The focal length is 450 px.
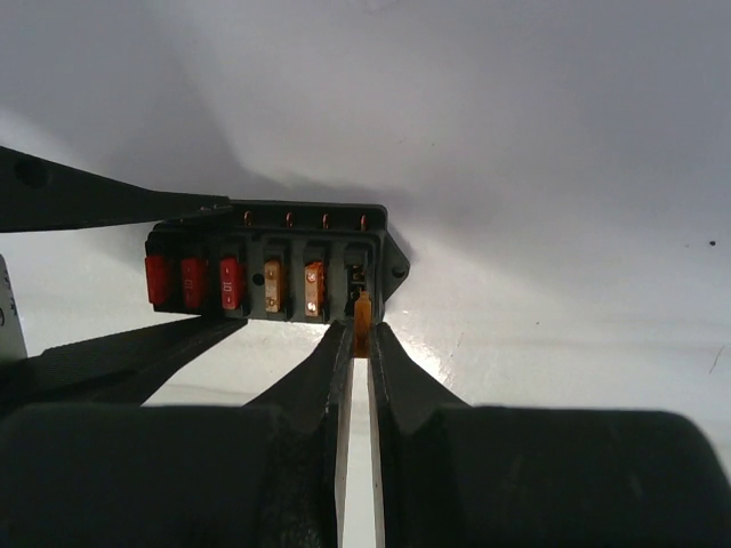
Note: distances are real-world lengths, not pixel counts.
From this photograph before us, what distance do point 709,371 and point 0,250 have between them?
34.3cm

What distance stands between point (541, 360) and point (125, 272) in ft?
0.667

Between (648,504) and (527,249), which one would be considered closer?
(648,504)

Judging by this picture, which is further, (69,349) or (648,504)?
(69,349)

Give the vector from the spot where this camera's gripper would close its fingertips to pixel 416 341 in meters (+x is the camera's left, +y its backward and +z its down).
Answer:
(-0.027, -0.058, 0.012)

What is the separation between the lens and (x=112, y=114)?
0.192 m

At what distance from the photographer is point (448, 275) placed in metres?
0.193

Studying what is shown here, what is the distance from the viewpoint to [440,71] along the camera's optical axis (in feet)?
0.545

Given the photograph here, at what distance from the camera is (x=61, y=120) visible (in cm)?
19.6

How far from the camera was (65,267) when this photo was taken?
0.227 m

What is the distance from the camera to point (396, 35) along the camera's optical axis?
164 millimetres

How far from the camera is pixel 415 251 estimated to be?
19.2cm

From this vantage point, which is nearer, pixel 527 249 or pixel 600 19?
pixel 600 19

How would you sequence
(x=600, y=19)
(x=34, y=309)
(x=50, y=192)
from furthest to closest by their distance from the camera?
(x=34, y=309) → (x=600, y=19) → (x=50, y=192)

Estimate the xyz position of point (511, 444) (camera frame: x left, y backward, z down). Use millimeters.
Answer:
(-10, -32, 12)

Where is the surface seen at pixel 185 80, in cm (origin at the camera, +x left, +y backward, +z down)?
(7.5, -18.2, -8.0)

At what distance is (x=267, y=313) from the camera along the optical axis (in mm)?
179

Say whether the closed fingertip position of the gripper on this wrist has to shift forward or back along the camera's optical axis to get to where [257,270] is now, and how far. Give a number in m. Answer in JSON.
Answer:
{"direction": "forward", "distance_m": 0.028}

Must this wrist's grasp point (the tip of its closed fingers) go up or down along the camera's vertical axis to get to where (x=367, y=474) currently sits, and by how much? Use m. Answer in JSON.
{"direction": "down", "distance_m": 0.088}

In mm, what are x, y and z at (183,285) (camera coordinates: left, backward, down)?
(74, -177, 3)

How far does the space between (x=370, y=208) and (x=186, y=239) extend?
0.073m

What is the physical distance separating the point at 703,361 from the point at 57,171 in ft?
0.805

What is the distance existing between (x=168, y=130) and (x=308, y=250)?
8.5cm

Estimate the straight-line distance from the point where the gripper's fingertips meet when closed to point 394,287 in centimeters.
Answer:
4.3

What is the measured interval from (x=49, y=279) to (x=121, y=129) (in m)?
0.095

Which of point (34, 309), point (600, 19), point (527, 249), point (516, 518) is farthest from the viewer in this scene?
point (34, 309)

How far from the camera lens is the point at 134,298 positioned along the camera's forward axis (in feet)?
0.740
